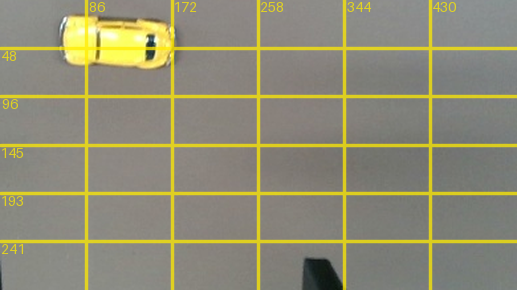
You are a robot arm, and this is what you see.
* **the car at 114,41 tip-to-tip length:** 0.11 m
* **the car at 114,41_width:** 0.04 m
